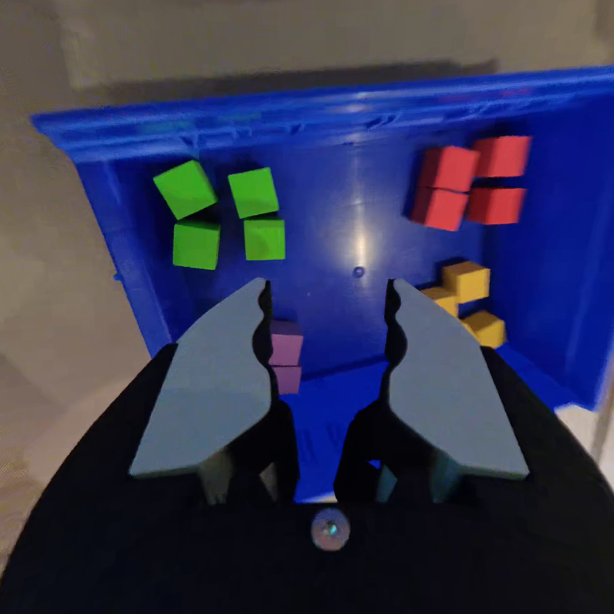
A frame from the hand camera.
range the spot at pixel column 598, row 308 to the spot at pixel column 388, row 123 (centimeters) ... 18.4
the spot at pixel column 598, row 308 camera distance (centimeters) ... 20.4
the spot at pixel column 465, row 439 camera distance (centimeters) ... 6.5
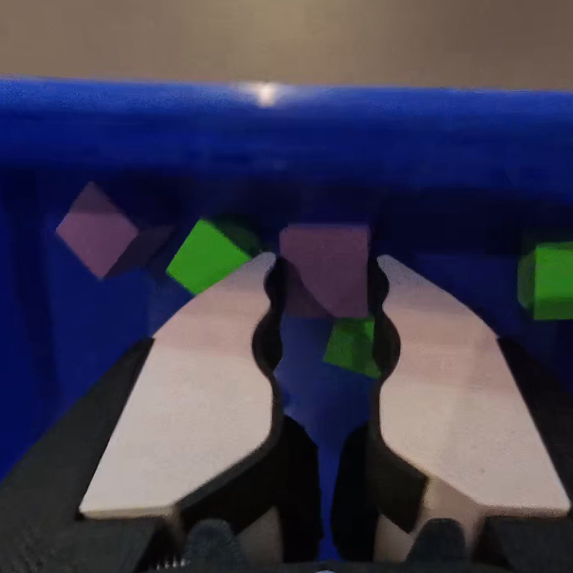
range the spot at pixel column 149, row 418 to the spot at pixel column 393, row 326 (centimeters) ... 5.2
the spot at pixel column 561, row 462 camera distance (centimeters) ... 6.4
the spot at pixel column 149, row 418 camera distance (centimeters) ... 7.8
